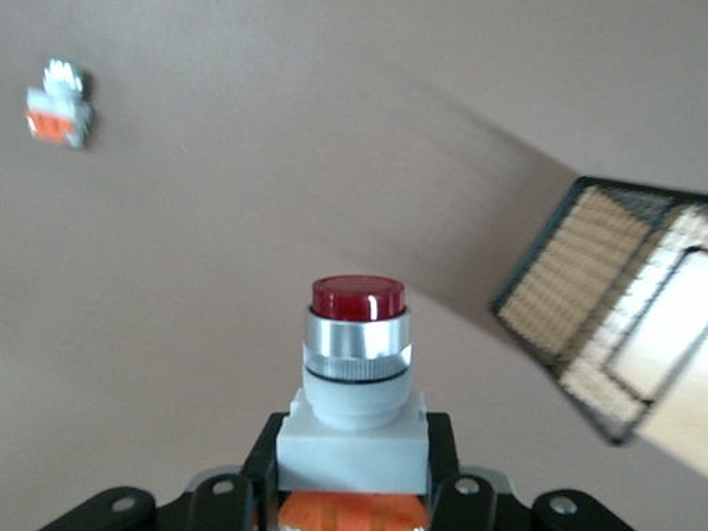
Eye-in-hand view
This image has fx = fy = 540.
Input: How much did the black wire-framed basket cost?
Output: Can't tell from the photo.
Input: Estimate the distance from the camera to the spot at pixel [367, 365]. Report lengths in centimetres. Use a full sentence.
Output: The scene depth at the spot at pixel [367, 365] is 12.9 centimeters.
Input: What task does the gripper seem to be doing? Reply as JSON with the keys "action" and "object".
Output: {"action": "picking up and moving", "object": "red-topped push button"}
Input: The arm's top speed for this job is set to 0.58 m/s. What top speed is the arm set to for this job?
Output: 0.58 m/s
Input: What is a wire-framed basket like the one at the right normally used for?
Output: It is normally used for holding or storing items.
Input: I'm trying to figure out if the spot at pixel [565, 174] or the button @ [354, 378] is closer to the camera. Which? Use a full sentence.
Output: For the spot at pixel [565, 174] versus the button @ [354, 378], closer to the camera is the button @ [354, 378].
